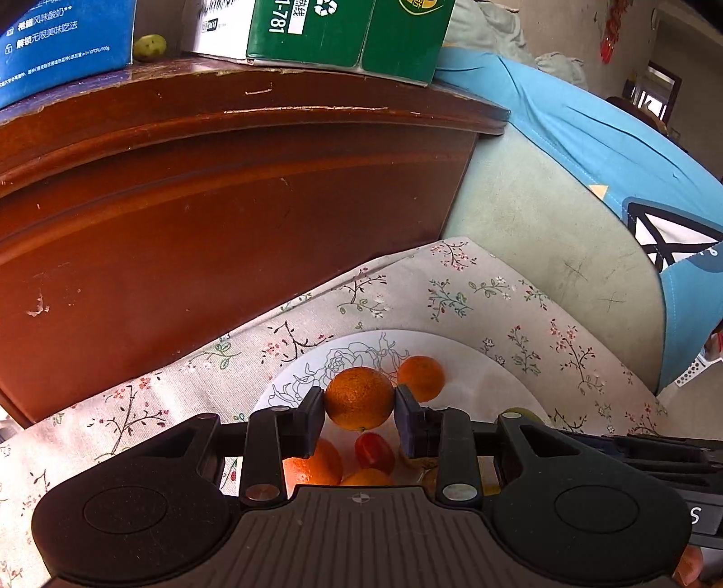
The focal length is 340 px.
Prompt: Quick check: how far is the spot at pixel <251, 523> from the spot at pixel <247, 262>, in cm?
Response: 18.0 cm

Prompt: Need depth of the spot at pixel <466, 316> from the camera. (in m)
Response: 0.279 m

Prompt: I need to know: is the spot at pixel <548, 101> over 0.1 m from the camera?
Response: Yes

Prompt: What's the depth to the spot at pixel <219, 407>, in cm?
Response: 18.3 cm

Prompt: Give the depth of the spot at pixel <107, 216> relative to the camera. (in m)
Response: 0.119 m

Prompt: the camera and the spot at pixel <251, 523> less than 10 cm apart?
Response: Yes

